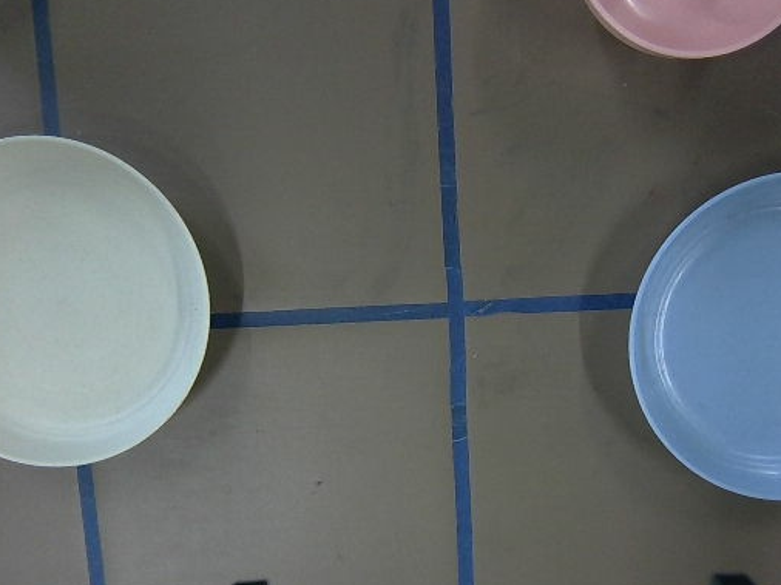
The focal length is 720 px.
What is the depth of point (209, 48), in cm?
43.8
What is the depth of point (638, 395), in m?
0.440
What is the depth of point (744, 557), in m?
0.473
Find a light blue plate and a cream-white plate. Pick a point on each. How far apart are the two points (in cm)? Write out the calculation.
Light blue plate: at (778, 337), depth ≈ 45.2 cm
Cream-white plate: at (57, 298), depth ≈ 45.2 cm
Offset across the image ≈ 45.5 cm
Depth offset = 45.2 − 45.2 = 0.0 cm
Straight-line distance = √(offset across the image² + depth offset²) = √(45.5² + 0.0²) = 45.5 cm
